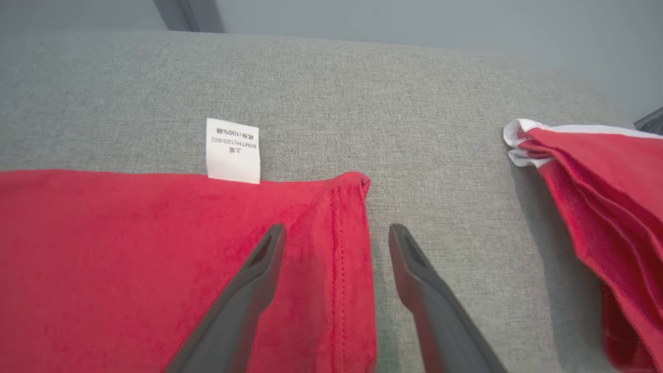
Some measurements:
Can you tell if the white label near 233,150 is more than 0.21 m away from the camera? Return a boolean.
false
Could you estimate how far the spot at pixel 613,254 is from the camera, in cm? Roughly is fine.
approx. 11 cm
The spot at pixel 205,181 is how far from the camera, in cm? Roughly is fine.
approx. 13 cm
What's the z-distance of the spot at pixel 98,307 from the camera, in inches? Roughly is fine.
approx. 4 in
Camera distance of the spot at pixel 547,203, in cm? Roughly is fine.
approx. 16 cm
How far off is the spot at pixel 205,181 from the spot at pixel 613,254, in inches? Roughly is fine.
approx. 8 in
